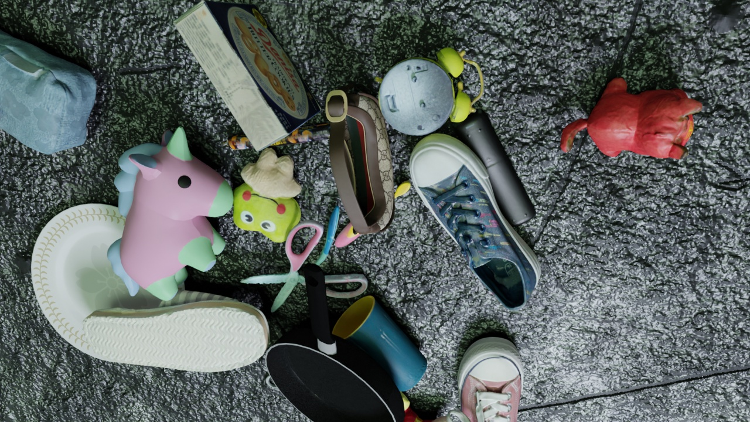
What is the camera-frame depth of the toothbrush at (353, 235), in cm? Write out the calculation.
Opposite edges: (335, 246), (409, 181)
Real size parallel to the image plane: about 12.6 cm
Size in pixels = sqrt((409 - 335)^2 + (246 - 181)^2) = 98 px
Focal length: about 540 px
Depth = focal length * real size / size in pixels = 540 * 12.6 / 98 = 69.4 cm
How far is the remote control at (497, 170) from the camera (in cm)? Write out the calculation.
Opposite edges: (468, 115), (523, 223)
Real size parallel to the image plane: about 14.3 cm
Size in pixels = sqrt((523 - 468)^2 + (223 - 115)^2) = 121 px
Depth = focal length * real size / size in pixels = 540 * 14.3 / 121 = 63.8 cm
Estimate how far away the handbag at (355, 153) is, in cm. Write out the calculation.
Opposite edges: (350, 92), (371, 233)
Real size parallel to the image plane: about 15.7 cm
Size in pixels = sqrt((371 - 350)^2 + (233 - 92)^2) = 143 px
Depth = focal length * real size / size in pixels = 540 * 15.7 / 143 = 59.3 cm
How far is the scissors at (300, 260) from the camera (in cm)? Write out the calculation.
Opposite edges: (313, 221), (251, 283)
Real size parallel to the image plane: about 11.8 cm
Size in pixels = sqrt((313 - 251)^2 + (283 - 221)^2) = 88 px
Depth = focal length * real size / size in pixels = 540 * 11.8 / 88 = 72.4 cm
